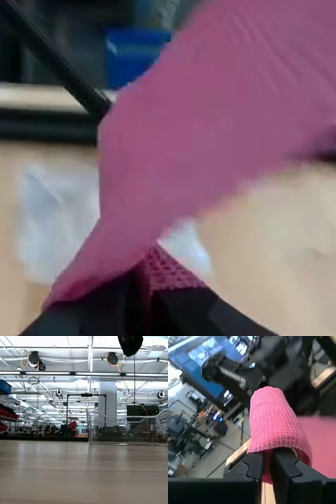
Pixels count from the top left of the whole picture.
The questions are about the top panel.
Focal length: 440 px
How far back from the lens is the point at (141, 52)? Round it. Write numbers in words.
one hundred ninety-three centimetres
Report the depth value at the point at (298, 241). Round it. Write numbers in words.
forty-five centimetres
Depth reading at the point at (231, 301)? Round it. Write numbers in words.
thirty-six centimetres
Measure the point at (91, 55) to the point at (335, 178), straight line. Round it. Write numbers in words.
one hundred ninety-six centimetres
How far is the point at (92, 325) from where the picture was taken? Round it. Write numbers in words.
six centimetres
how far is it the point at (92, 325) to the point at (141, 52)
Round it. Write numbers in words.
one hundred ninety-four centimetres
